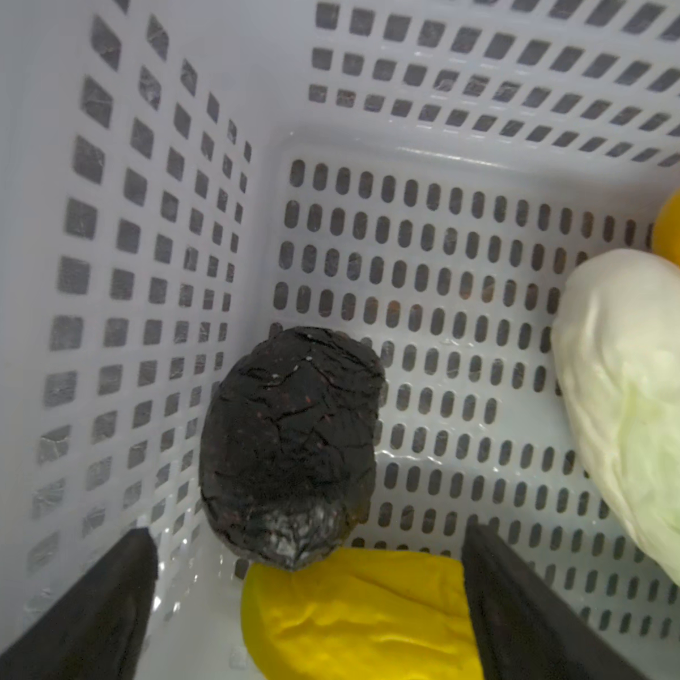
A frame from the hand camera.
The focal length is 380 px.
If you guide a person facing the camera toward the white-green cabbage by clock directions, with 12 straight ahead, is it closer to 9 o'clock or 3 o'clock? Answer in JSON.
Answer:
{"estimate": "9 o'clock"}
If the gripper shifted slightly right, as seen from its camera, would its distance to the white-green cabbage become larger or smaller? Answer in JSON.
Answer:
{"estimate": "smaller"}
